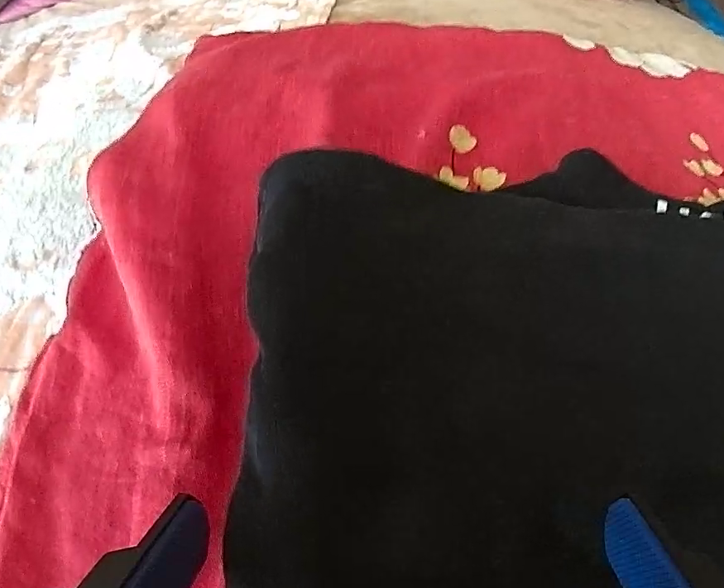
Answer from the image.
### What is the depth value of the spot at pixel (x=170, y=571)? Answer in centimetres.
8.5 cm

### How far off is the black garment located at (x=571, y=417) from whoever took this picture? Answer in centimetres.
13.2 cm

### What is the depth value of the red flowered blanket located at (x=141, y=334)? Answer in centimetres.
17.5 cm

